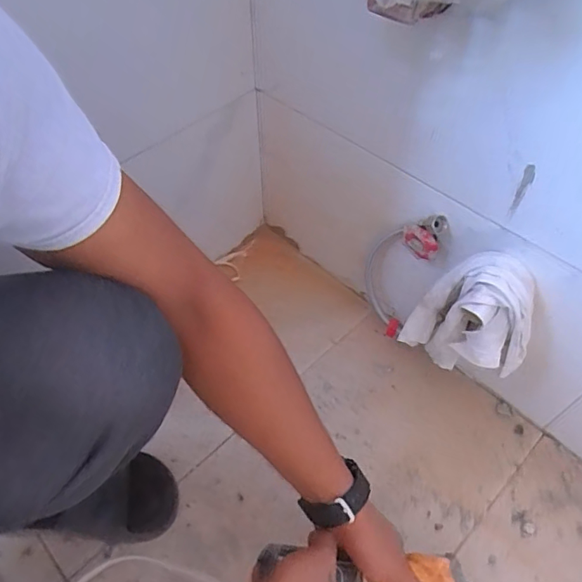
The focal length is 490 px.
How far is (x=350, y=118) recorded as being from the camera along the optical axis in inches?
24.43

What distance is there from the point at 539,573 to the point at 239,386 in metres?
0.472

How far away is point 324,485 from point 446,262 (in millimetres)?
326

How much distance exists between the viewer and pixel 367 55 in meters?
0.591

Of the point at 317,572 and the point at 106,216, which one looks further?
the point at 317,572

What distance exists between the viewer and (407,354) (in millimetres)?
777

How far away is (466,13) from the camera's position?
1.385ft

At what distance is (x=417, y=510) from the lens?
0.635 meters

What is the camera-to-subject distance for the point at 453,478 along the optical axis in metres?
0.651

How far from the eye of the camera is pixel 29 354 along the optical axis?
0.887 ft

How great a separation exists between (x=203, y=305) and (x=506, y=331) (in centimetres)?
35.7

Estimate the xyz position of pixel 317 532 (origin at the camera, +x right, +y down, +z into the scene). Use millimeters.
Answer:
(25, 227, 456)

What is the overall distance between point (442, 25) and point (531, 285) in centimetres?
28.4

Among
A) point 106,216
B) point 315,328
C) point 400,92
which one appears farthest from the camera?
point 315,328

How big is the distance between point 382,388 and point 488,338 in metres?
0.224

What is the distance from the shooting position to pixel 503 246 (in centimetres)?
54.9

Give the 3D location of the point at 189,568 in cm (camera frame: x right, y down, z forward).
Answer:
(-12.5, 34.0, 59.5)

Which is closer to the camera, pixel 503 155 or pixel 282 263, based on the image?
pixel 503 155

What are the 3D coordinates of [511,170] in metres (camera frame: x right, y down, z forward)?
(0.219, -0.120, 0.484)

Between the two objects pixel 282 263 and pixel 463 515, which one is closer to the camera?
pixel 463 515

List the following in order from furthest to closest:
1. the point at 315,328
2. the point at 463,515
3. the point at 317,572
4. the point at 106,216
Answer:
the point at 315,328 > the point at 463,515 > the point at 317,572 > the point at 106,216

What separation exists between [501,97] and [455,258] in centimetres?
21.1

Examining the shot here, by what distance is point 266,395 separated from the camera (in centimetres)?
41.9
